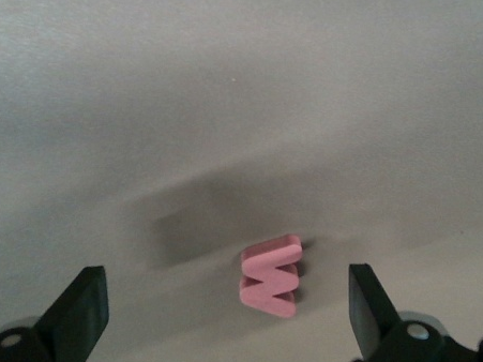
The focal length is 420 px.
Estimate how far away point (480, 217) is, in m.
0.176
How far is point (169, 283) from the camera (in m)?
0.175
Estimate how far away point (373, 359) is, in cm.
9.1
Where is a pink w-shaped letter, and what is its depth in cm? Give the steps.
Location: (269, 280)
Edges: (265, 311), (273, 239)
Size in pixels = √((273 - 265)² + (311 - 239)²) = 72 px
Actual size ≈ 3.1 cm
Depth = focal length × actual size / size in pixels = 420 × 3.1 / 72 = 18.1 cm
